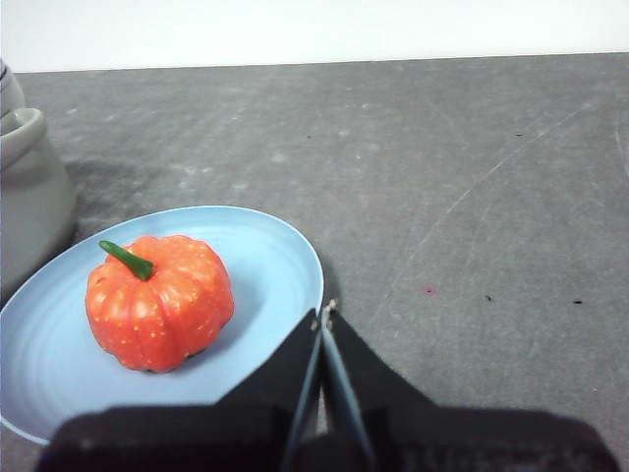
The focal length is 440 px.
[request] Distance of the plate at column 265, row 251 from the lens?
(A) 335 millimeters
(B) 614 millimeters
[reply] (A) 335 millimeters
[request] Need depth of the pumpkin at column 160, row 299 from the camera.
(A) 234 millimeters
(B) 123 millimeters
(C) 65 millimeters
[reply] (A) 234 millimeters
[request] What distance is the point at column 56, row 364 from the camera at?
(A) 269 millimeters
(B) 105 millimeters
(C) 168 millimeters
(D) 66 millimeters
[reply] (A) 269 millimeters
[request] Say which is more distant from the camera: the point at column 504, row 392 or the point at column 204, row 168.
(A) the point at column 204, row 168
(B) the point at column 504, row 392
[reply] (A) the point at column 204, row 168
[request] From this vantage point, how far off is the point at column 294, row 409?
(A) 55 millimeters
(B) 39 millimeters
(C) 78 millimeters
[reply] (C) 78 millimeters
